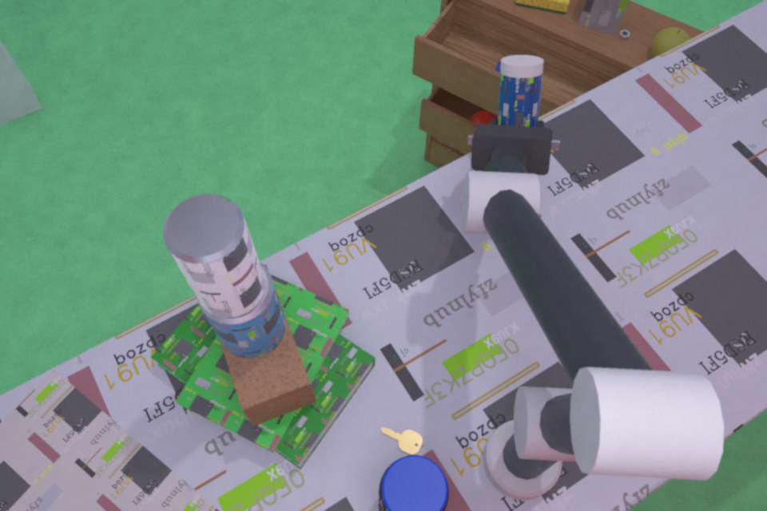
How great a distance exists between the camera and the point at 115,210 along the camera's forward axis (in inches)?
75.50

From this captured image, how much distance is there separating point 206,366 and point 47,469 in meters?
0.220

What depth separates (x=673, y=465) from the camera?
0.393 meters

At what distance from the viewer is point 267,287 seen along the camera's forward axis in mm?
645

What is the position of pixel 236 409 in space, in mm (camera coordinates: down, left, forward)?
(181, 173, 776)

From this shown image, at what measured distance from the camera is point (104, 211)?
6.287ft

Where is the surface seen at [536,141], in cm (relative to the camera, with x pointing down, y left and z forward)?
(-13.7, -18.4, 79.8)

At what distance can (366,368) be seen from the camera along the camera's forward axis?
0.812 m

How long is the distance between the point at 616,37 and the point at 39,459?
1.265 m

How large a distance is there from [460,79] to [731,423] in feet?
2.848

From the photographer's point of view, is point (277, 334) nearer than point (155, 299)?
Yes

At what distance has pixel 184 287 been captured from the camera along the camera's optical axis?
1808mm

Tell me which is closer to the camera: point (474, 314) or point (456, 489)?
point (456, 489)

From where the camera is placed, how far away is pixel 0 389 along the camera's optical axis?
5.489ft

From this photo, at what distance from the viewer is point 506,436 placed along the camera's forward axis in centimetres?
77.1

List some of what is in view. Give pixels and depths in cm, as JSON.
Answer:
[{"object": "key", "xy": [406, 440], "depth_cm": 79.9}]

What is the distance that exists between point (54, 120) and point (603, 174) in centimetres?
175.6

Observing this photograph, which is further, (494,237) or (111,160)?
(111,160)
